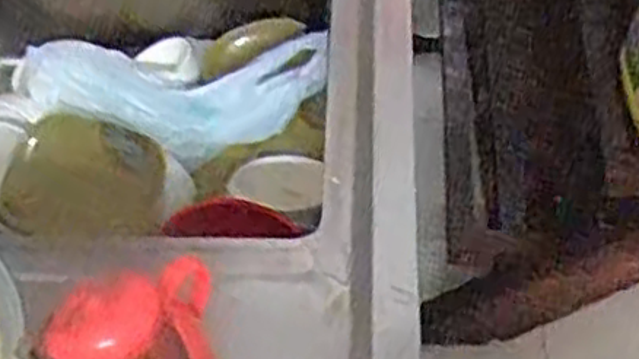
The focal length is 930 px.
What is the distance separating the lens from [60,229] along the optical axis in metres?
1.034

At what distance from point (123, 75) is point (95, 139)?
10.7 centimetres

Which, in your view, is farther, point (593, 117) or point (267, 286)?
point (593, 117)

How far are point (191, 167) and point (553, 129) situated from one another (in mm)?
609

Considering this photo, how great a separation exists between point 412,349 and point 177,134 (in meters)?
0.664

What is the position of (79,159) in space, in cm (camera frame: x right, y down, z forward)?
(-25.3, -2.1, 100.5)

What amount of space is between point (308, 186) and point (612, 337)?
27.73 inches

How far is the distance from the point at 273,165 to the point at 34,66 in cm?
29.7

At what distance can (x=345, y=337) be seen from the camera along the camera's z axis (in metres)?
0.648

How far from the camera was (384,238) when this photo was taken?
4.987 feet

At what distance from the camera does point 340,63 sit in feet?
2.500

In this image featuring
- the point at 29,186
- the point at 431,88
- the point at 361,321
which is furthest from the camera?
the point at 431,88

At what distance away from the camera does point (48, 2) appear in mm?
1267

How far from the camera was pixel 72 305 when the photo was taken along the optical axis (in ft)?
1.728

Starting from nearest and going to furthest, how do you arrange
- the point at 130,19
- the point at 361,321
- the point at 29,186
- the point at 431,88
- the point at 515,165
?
the point at 361,321 → the point at 29,186 → the point at 130,19 → the point at 515,165 → the point at 431,88

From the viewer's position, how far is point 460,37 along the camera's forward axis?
1835 millimetres

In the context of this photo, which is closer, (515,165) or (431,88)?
(515,165)

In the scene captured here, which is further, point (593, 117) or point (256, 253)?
point (593, 117)

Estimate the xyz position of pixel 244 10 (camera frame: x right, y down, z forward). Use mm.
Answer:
(-95, -214, 1202)

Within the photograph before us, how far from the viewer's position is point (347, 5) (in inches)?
33.62

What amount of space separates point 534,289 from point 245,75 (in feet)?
2.135

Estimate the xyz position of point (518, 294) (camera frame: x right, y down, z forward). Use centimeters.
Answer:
(31.8, 18.3, 146.9)

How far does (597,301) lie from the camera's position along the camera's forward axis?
1.444 meters
